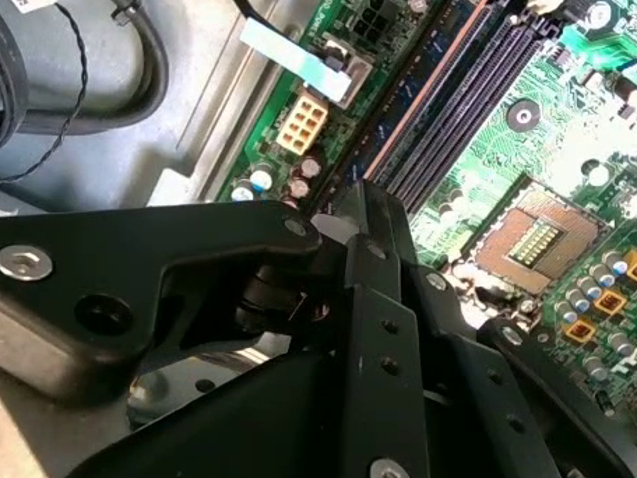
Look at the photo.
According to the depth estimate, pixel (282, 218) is 4.5 inches from the camera.
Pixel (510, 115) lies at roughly 7.5 inches from the camera.
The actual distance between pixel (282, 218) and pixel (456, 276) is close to 5.1 inches.
